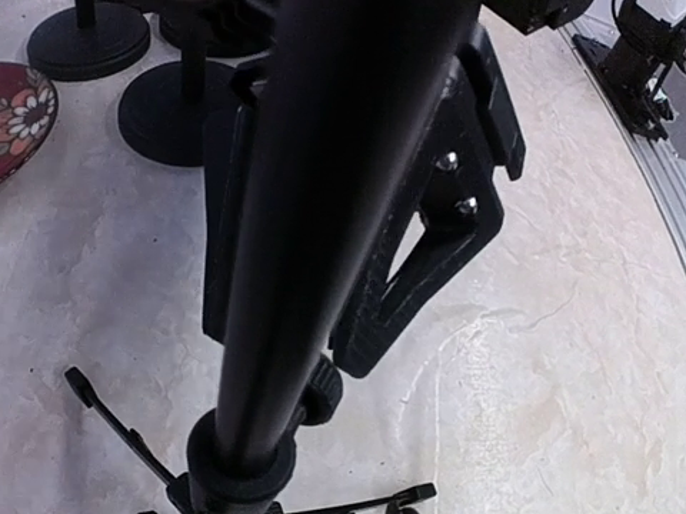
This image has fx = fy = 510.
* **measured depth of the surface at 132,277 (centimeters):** 27.0
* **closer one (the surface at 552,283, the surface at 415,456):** surface at 415,456
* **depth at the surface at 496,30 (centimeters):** 56.0
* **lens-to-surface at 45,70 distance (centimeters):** 34.4
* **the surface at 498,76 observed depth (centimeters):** 14.2
